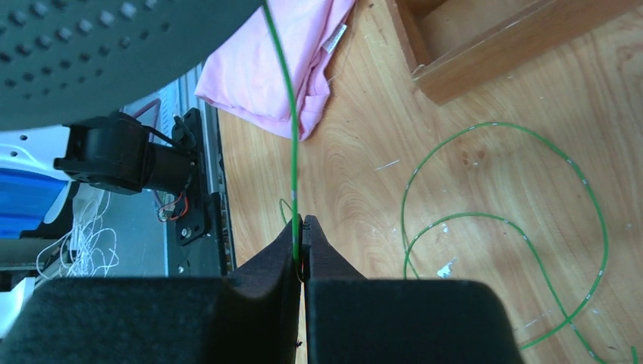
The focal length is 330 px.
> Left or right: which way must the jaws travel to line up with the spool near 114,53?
To center on the spool near 114,53, the arm must translate left.
